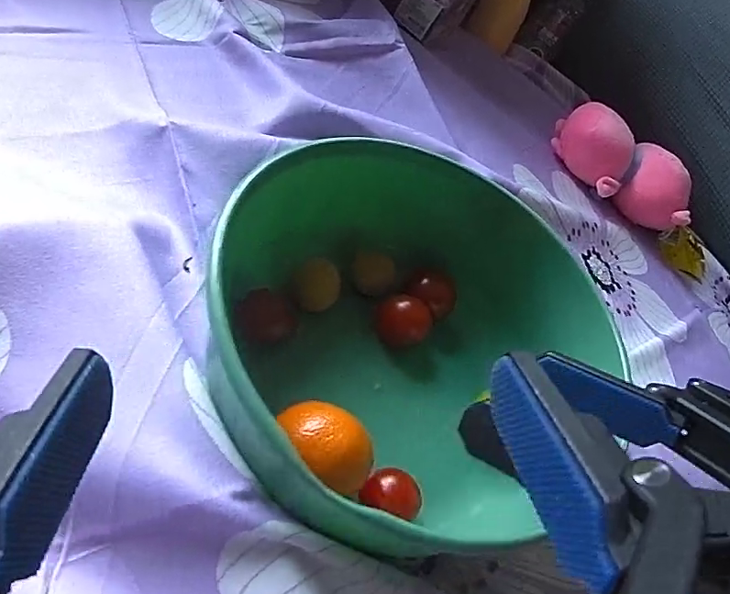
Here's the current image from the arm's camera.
**Question:** is point (46, 243) further away than 100 mm from cam
Return a boolean.
**Answer:** True

**Question:** is the pink plush toy at (657, 185) further away than 260 mm from cam
Return a boolean.
**Answer:** True

**Question:** is the green bowl at (500, 215) further away than 100 mm from cam
Return a boolean.
**Answer:** True

**Question:** is point (694, 285) further away than 900 mm from cam
Return a boolean.
**Answer:** False

